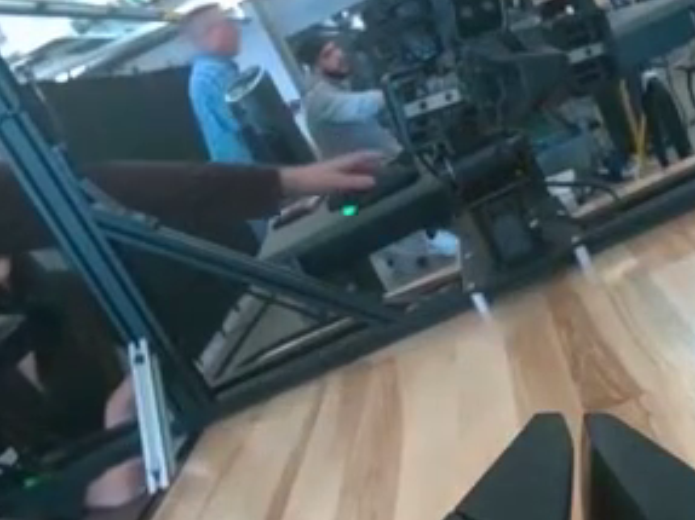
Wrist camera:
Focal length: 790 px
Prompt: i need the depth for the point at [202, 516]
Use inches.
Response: 24.5 inches

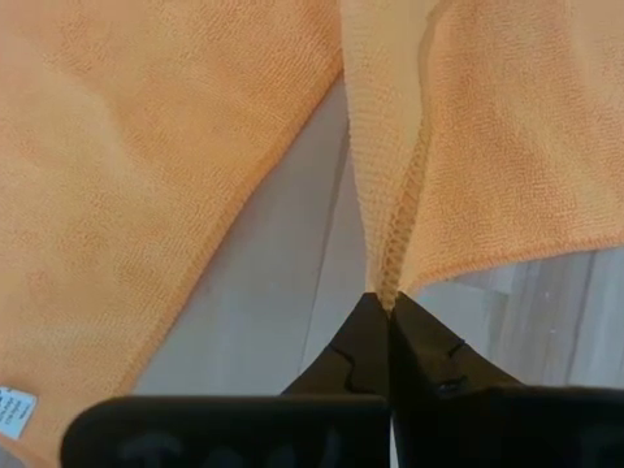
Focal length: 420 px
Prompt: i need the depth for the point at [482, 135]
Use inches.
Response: 7.1 inches

